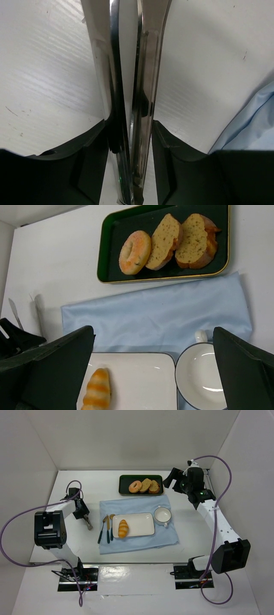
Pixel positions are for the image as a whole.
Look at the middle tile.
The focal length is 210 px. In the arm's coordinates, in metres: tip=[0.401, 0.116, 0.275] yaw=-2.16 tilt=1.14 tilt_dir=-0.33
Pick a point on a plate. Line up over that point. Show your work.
Plate: pixel (140, 390)
Going straight down, the gripper lands at: (226, 341)
Error right in the picture ~ -0.172 m
Error up in the picture ~ -0.097 m
Picture right, in the arm's axes = (cos(yaw), sin(yaw)) = (cos(-2.16), sin(-2.16)) = (-0.556, -0.831)
Picture up, in the arm's axes = (-sin(yaw), cos(yaw)) = (0.831, -0.556)
Move = error right * picture right + error up * picture up = -0.172 * (-0.556, -0.831) + (-0.097) * (0.831, -0.556) = (0.015, 0.197) m
Target = tip + move = (0.401, 0.116) + (0.015, 0.197) = (0.416, 0.313) m
Length of the move = sqrt(0.015**2 + 0.197**2) = 0.198 m
Lined up before the move (within 0.02 m)? 0.198 >= 0.02, so no
